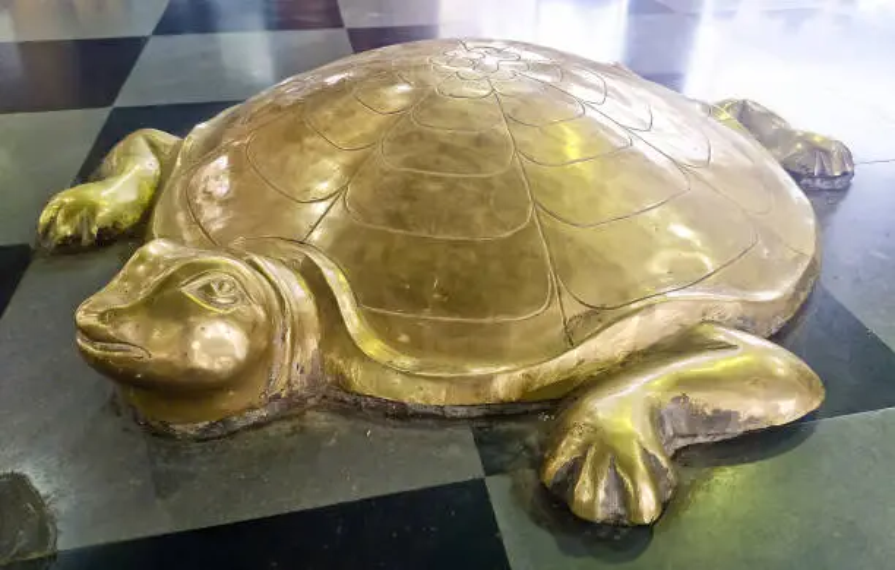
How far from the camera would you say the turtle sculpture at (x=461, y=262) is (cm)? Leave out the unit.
135.3
